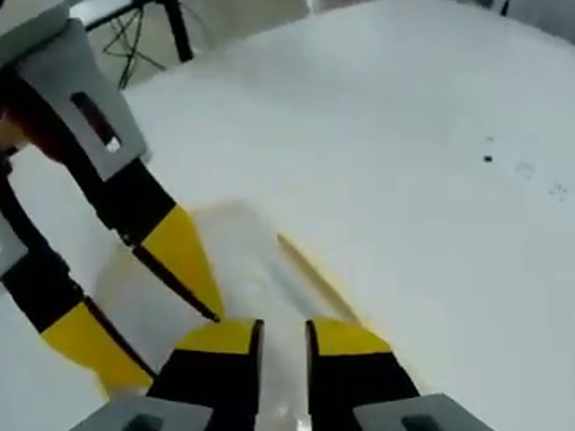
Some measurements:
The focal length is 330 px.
Estimate depth: the surface at 287,337. (Unit: cm)
20.5 centimeters
What's the range from the camera to the surface at 174,73? (Unit: cm)
50.8 centimeters
Of the surface at 284,335 and the surface at 361,244, which one is farther from the camera?
The surface at 361,244
What's the depth to the surface at 400,2? (Unit: cm)
68.8 centimeters
Tell me the distance between the surface at 140,238 and the surface at 361,244. (Unit: cm)
17.2 centimeters
Please tell me the depth of the surface at 68,128 as seen from the camera. (Unit: cm)
9.4 centimeters
